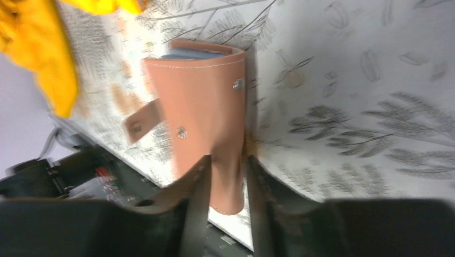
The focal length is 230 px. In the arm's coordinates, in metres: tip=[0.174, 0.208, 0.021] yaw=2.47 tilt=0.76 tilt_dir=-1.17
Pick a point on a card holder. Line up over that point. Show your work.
Card holder: at (198, 85)
Going straight down, the gripper lands at: (228, 159)
Gap right in the image ≈ -0.014 m
Gap up in the image ≈ 0.049 m
Image right, in the arm's axes = (cos(yaw), sin(yaw)) = (cos(2.47), sin(2.47)) = (-0.783, 0.622)
Image up, in the arm's axes = (-sin(yaw), cos(yaw)) = (-0.622, -0.783)
Move = gap right × image right + gap up × image up = -0.014 × (-0.783, 0.622) + 0.049 × (-0.622, -0.783) = (-0.020, -0.047) m
New position = tip + move = (0.174, 0.208) + (-0.020, -0.047) = (0.154, 0.161) m
Length of the move = √((-0.020)² + (-0.047)²) = 0.051 m
Lined up before the move (within 0.02 m)? 0.051 ≥ 0.02, so no
